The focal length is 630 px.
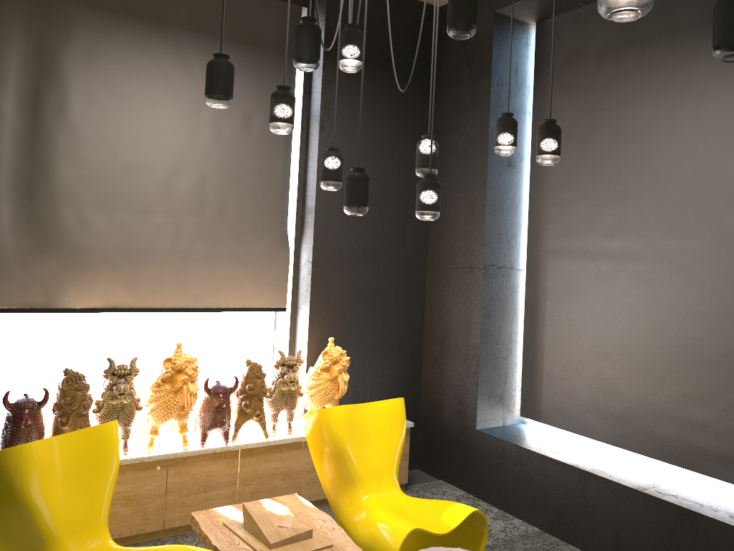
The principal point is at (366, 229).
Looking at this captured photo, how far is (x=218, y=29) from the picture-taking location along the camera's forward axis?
15.2 ft

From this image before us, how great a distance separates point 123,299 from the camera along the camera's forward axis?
4.26 meters

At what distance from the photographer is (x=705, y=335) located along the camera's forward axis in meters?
3.80

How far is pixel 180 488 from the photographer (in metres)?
3.84

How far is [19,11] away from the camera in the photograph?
393 centimetres

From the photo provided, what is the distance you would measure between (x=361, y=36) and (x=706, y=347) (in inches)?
107

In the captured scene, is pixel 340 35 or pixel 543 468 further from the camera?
pixel 543 468

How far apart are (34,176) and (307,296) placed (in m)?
2.02

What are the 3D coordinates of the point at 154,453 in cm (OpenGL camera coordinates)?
(-126, -133, -375)

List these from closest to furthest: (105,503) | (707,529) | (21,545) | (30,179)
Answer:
(21,545), (105,503), (707,529), (30,179)

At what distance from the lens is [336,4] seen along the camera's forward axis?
492 centimetres

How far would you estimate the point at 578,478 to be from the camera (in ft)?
13.1

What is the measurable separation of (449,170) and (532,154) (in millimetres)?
679

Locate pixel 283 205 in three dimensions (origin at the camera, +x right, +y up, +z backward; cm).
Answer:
(-65, 19, -492)

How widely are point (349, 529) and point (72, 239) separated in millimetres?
2454

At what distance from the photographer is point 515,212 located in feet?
16.5

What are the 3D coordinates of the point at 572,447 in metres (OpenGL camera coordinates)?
(1.44, -1.52, -4.44)

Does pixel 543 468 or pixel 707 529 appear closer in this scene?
pixel 707 529

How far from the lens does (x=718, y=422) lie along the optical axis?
3.71 meters

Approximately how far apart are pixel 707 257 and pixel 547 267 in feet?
4.05

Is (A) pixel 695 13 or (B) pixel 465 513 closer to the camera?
(B) pixel 465 513

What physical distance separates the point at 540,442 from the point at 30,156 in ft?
12.8

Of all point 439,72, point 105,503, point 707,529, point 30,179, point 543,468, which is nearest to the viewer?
point 105,503
